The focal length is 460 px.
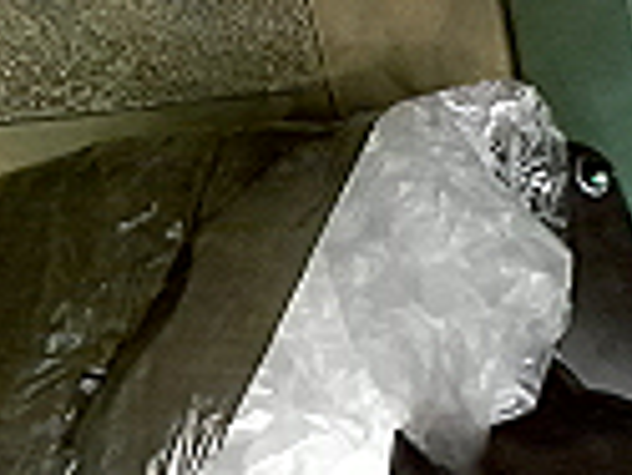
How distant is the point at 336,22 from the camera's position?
2.492 feet

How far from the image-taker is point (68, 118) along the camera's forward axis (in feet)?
2.007

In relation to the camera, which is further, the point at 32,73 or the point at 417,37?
the point at 417,37

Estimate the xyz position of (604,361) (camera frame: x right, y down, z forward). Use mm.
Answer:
(324, 140, 496)

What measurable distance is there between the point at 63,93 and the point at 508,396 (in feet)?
2.125

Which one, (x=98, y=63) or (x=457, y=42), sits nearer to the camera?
(x=98, y=63)

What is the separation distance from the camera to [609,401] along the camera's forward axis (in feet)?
0.492

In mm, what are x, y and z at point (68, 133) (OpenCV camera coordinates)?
(-320, -135, 614)

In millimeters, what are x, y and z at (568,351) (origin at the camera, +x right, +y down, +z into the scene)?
(274, 124, 480)

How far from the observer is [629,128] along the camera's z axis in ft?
2.075

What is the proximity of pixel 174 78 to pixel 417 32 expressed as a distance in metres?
0.423

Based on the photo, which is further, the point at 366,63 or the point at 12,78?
the point at 366,63

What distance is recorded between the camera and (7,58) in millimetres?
585

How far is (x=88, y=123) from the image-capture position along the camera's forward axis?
0.621 meters

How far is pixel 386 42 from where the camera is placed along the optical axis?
0.781 meters

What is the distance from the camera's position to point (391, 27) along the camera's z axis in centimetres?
78.6

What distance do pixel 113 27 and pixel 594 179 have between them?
0.655 metres

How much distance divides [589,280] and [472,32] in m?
0.525

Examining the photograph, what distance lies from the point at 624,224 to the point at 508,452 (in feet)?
1.780

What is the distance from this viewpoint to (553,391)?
6.19 inches

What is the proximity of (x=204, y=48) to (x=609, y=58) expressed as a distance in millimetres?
595
